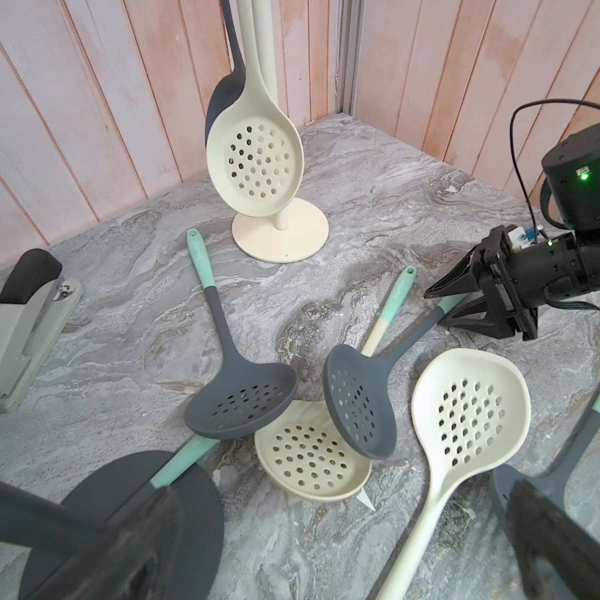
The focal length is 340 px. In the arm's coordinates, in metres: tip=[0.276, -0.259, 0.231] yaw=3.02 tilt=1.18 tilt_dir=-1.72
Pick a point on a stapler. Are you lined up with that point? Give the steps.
Stapler: at (30, 317)
Spot straight below the gripper: (325, 571)
Gap right in the picture ~ -0.299 m
Gap up in the picture ~ 0.185 m
Picture right, in the arm's axes = (cos(yaw), sin(yaw)) = (cos(3.02), sin(3.02)) = (-0.993, 0.121)
Picture up, in the arm's axes = (-sin(yaw), cos(yaw)) = (-0.121, -0.993)
Move = gap right * picture right + gap up * picture up = -0.299 * (-0.993, 0.121) + 0.185 * (-0.121, -0.993) = (0.275, -0.220) m
Target = tip + move = (0.276, -0.259) + (0.275, -0.220) = (0.551, -0.479) m
Length of the move = sqrt(0.275**2 + (-0.220)**2) = 0.352 m
Lined up (within 0.02 m)? 0.352 >= 0.02, so no
